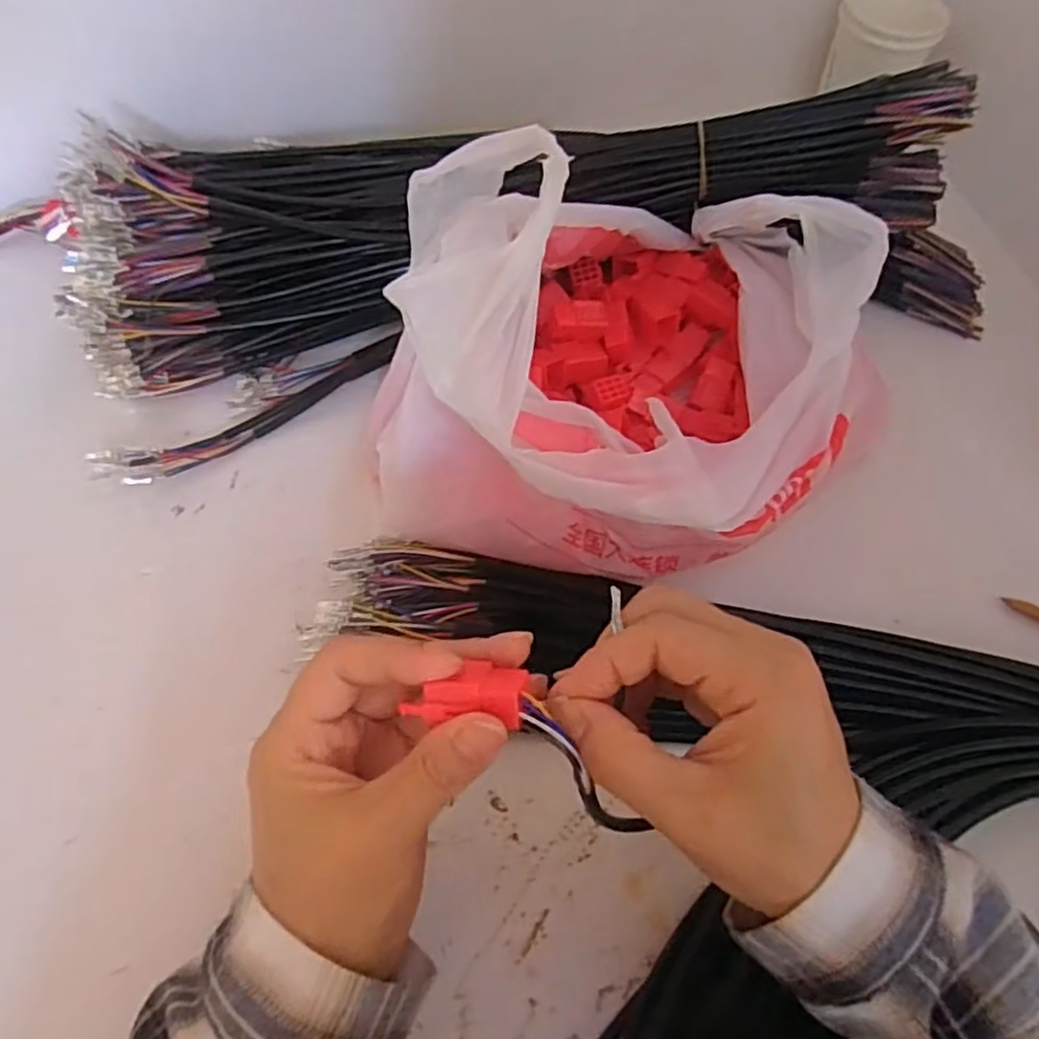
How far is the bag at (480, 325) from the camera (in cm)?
35.6
